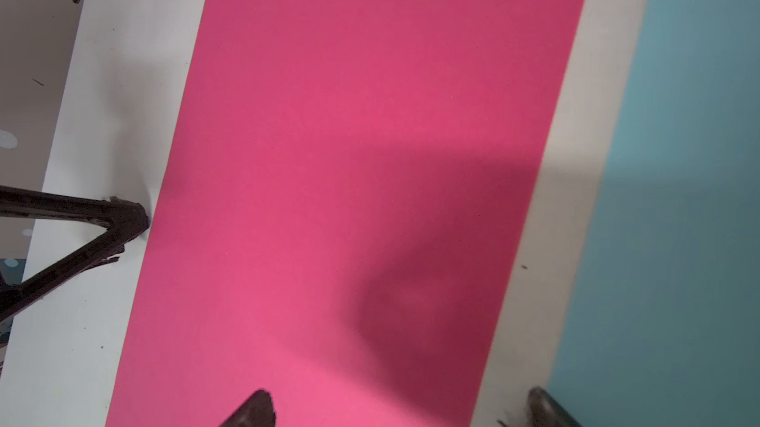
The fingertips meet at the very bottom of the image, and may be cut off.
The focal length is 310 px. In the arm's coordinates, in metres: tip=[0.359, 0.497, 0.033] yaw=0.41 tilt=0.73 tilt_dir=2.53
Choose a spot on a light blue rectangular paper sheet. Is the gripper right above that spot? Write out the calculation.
Light blue rectangular paper sheet: at (714, 197)
Where the gripper would land: (430, 388)
Offset right in the picture ≈ 0.082 m
Offset up in the picture ≈ 0.058 m
Picture right, in the arm's axes = (cos(yaw), sin(yaw)) = (cos(0.41), sin(0.41)) = (0.917, 0.399)
Picture up, in the arm's axes = (-sin(yaw), cos(yaw)) = (-0.399, 0.917)
Move = offset right × picture right + offset up × picture up = 0.082 × (0.917, 0.399) + 0.058 × (-0.399, 0.917) = (0.052, 0.086) m
Goal = tip + move = (0.359, 0.497) + (0.052, 0.086) = (0.411, 0.583) m
Length of the move = √(0.052² + 0.086²) = 0.100 m
Lined up (within 0.02 m)? 0.100 ≥ 0.02, so no
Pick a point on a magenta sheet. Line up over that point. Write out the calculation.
Magenta sheet: at (336, 149)
Where the gripper would land: (430, 388)
Offset right in the picture ≈ -0.043 m
Offset up in the picture ≈ 0.090 m
Picture right, in the arm's axes = (cos(yaw), sin(yaw)) = (cos(0.41), sin(0.41)) = (0.917, 0.399)
Picture up, in the arm's axes = (-sin(yaw), cos(yaw)) = (-0.399, 0.917)
Move = offset right × picture right + offset up × picture up = -0.043 × (0.917, 0.399) + 0.090 × (-0.399, 0.917) = (-0.075, 0.065) m
Goal = tip + move = (0.359, 0.497) + (-0.075, 0.065) = (0.284, 0.562) m
Length of the move = √((-0.075)² + 0.065²) = 0.099 m
Lined up before moving (within 0.02 m)? 0.099 ≥ 0.02, so no
